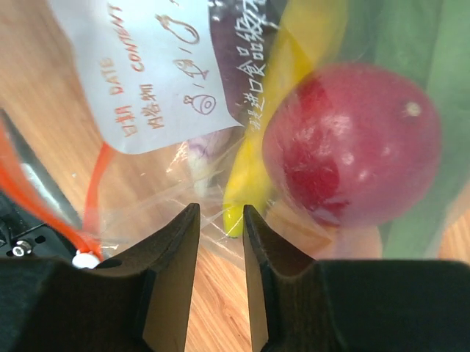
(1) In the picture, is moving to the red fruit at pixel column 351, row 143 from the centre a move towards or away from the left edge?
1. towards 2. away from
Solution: 2
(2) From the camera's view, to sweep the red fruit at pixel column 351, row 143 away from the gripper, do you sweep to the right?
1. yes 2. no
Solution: 1
